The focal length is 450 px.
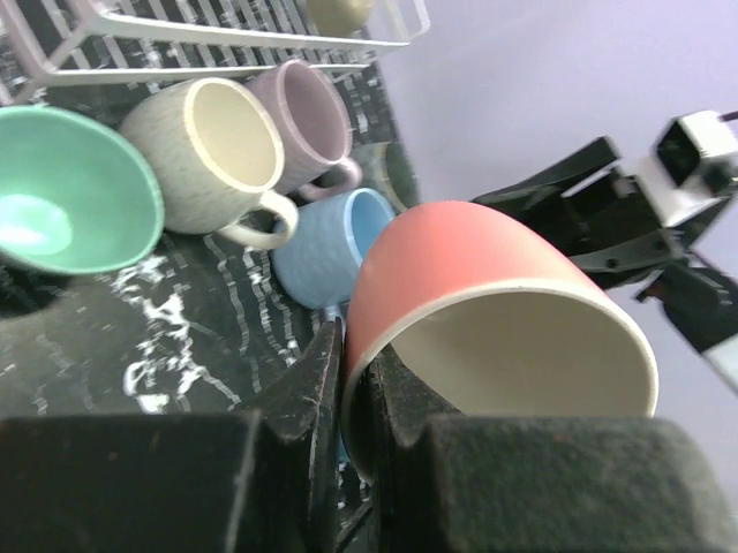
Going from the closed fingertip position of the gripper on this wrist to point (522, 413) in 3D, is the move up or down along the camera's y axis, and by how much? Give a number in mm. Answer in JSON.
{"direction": "down", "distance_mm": 26}

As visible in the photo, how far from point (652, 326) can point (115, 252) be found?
0.669 metres

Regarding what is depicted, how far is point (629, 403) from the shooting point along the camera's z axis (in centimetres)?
11.9

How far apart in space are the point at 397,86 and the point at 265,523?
768mm

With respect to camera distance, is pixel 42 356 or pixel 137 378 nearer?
pixel 42 356

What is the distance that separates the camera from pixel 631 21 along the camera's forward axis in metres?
0.571

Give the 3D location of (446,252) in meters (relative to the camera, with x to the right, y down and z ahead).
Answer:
(0.023, -0.007, 0.122)

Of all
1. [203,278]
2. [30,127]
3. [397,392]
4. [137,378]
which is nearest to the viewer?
[397,392]

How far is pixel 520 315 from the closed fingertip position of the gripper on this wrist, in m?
0.061

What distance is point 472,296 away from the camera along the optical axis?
0.333ft

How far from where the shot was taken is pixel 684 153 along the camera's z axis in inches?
12.53

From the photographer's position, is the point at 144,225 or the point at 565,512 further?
the point at 144,225

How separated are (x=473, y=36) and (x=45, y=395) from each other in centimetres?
68.6

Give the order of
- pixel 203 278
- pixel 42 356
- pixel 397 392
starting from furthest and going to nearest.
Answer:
1. pixel 203 278
2. pixel 42 356
3. pixel 397 392

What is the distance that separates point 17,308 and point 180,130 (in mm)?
132

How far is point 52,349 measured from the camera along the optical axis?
252 millimetres

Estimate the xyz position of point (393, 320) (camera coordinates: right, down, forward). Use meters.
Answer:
(0.008, 0.010, 0.105)

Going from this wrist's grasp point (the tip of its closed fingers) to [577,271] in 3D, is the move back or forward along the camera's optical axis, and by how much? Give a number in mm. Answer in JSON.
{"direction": "back", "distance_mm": 33}

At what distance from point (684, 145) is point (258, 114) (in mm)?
302

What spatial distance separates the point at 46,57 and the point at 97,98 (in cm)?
3.5

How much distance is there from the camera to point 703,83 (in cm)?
54.5

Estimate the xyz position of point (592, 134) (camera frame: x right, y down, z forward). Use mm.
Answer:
(317, -199, 615)

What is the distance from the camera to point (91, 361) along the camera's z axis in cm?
26.7

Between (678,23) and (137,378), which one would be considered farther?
(678,23)

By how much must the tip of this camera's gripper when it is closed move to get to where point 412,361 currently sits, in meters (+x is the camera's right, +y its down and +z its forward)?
(0.022, 0.014, 0.030)

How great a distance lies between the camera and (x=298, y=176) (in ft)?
1.245

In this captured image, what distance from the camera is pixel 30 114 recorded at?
21.5 cm
